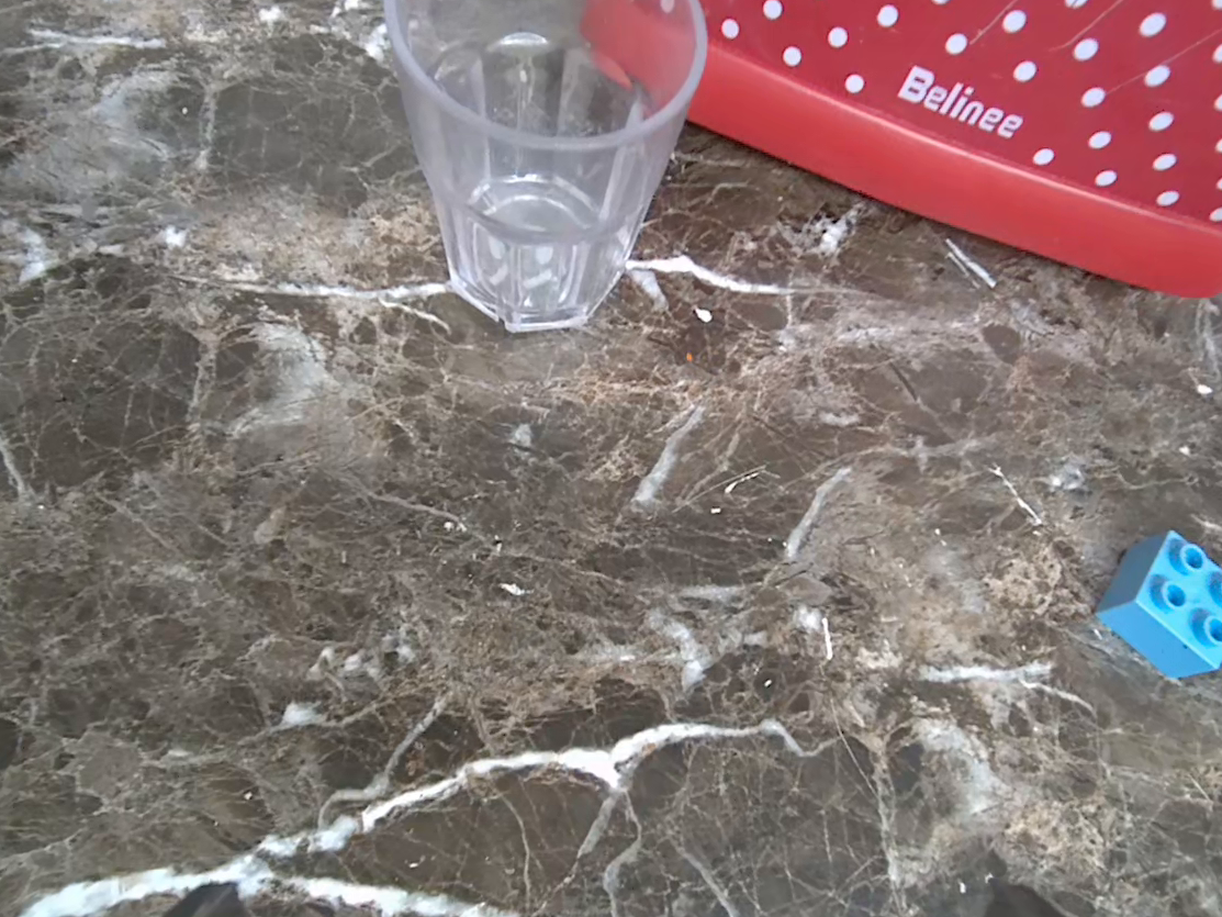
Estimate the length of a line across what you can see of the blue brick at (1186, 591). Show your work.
Physical size ≈ 3.8 cm
Edge pixels: (1138, 651), (1213, 560)
Size in the image = sqrt((1213 - 1138)^2 + (651 - 560)^2) = 118 px
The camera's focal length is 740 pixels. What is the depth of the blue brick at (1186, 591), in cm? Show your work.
Depth = focal length * physical size / size in the image = 740 * 3.8 / 118 = 23.8 cm
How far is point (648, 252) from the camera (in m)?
0.282
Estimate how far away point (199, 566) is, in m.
0.221
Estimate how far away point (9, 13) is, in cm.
27.9
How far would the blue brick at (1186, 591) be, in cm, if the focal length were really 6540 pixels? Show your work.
Depth = focal length * physical size / size in the image = 6540 * 3.8 / 118 = 210.6 cm
